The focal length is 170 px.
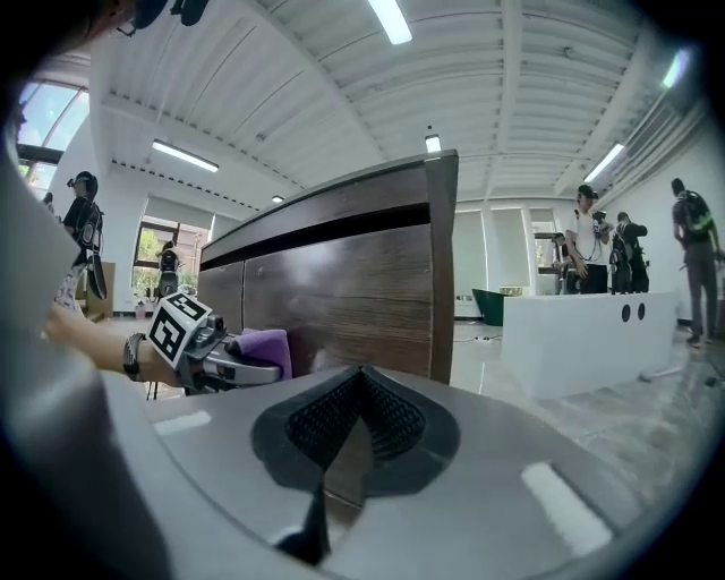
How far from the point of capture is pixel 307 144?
2.263m

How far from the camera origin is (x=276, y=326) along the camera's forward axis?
25.7cm

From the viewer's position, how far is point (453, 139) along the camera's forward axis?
201.4 centimetres

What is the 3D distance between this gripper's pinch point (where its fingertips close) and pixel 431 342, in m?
0.086

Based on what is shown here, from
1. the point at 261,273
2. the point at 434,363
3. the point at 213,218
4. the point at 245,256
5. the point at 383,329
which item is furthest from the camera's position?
the point at 213,218

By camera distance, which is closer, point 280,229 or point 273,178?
point 280,229

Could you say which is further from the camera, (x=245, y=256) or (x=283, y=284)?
(x=245, y=256)

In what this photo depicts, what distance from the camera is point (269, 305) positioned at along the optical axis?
270 mm

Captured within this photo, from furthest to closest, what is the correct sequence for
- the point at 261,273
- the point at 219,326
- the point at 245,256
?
the point at 245,256 → the point at 261,273 → the point at 219,326

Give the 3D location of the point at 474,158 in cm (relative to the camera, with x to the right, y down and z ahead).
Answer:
(199.4, -211.5, 229.7)

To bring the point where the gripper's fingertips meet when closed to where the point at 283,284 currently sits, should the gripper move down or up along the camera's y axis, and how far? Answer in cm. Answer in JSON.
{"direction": "up", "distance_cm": 4.3}

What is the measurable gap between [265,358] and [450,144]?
334.6cm

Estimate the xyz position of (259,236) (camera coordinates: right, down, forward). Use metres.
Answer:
(-0.189, -0.080, 0.292)

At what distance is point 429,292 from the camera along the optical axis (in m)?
0.155

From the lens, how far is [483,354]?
1.402 meters

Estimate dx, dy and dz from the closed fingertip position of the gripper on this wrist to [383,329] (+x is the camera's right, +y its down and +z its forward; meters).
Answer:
(0.031, 0.000, 0.068)

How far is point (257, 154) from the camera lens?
2.313 m

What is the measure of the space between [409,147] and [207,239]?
16.119ft

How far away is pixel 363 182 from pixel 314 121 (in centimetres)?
271.6

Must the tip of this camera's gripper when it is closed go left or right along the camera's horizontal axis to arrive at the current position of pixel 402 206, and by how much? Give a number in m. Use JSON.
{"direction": "right", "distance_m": 0.053}

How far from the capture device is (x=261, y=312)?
11.06 inches

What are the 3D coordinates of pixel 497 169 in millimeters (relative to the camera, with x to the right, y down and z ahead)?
(2446, -1945, 2237)

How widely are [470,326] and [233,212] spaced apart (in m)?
6.084

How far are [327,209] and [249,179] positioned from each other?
413.0 centimetres

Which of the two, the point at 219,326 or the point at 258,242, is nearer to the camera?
the point at 219,326

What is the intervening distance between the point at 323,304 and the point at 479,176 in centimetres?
412.6

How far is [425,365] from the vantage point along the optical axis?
0.152m
